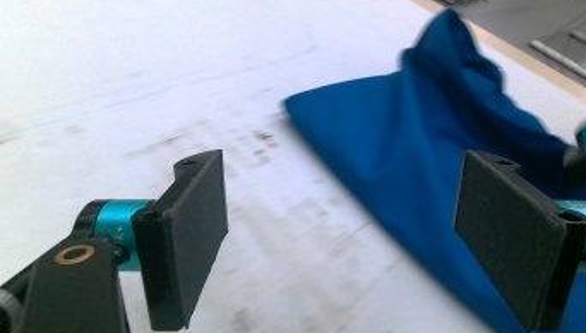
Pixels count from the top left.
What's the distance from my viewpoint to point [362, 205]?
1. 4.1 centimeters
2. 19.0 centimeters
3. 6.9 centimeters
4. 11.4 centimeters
2
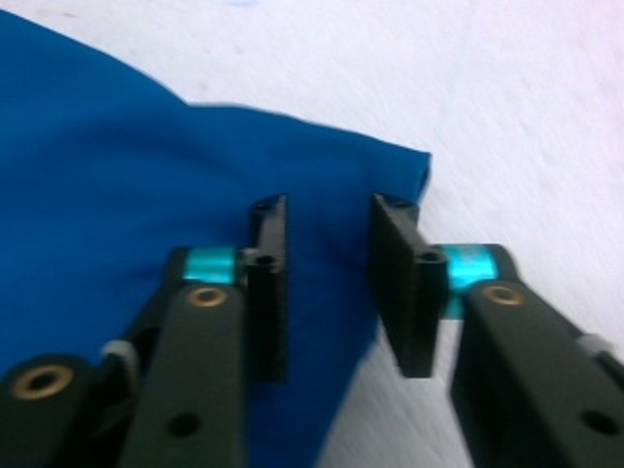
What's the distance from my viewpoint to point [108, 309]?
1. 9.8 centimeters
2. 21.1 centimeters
1
